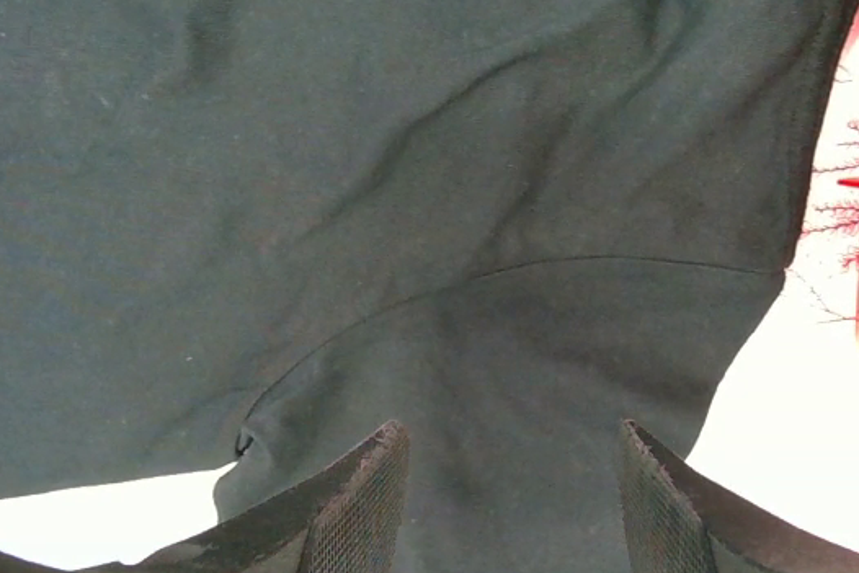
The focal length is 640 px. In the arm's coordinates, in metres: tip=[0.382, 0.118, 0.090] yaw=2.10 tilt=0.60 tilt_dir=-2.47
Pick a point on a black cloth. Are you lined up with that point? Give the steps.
Black cloth: at (477, 199)
Going straight down, the gripper lands at: (535, 348)
Error right in the picture ≈ -0.020 m
Error up in the picture ≈ 0.050 m
Picture right, in the arm's axes = (cos(yaw), sin(yaw)) = (cos(2.10), sin(2.10)) = (-0.505, 0.863)
Picture up, in the arm's axes = (-sin(yaw), cos(yaw)) = (-0.863, -0.505)
Move = error right * picture right + error up * picture up = -0.020 * (-0.505, 0.863) + 0.050 * (-0.863, -0.505) = (-0.033, -0.043) m
New position = tip + move = (0.382, 0.118) + (-0.033, -0.043) = (0.349, 0.075) m
Length of the move = sqrt((-0.033)^2 + (-0.043)^2) = 0.054 m
Lined up (within 0.02 m)? 0.054 >= 0.02, so no
